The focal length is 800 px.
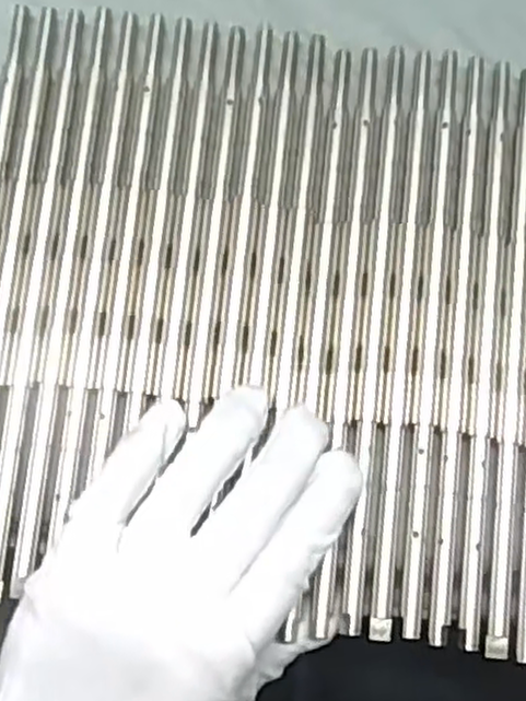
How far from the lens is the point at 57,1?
31.3 centimetres

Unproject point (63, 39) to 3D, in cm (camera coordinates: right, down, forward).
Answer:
(-7.3, -11.2, 30.8)

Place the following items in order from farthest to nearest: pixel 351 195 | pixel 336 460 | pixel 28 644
1. pixel 351 195
2. pixel 336 460
3. pixel 28 644

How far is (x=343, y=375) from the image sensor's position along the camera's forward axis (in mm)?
279

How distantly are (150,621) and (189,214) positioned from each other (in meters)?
0.142

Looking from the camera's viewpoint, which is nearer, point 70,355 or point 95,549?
point 95,549

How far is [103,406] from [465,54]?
0.187 metres

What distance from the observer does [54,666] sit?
0.752 ft

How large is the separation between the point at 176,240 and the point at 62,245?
0.131ft

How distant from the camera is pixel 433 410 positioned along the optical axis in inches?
10.89

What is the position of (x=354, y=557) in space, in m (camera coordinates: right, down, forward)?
(0.031, 0.070, 0.265)

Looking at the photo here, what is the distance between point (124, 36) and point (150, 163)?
5.1 cm

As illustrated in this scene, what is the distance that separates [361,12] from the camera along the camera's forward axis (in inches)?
12.41

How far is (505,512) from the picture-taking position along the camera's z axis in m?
0.269

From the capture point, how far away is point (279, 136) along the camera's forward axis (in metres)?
0.301

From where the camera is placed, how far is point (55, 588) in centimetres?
23.5

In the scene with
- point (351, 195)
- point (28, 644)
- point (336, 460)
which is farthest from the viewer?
point (351, 195)

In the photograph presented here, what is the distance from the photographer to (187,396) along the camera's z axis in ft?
0.906

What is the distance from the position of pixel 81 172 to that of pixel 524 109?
16.4cm

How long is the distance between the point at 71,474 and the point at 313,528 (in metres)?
0.084

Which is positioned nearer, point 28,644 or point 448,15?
point 28,644

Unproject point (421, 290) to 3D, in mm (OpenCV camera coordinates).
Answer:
(56, -21, 287)

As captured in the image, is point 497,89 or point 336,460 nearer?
point 336,460
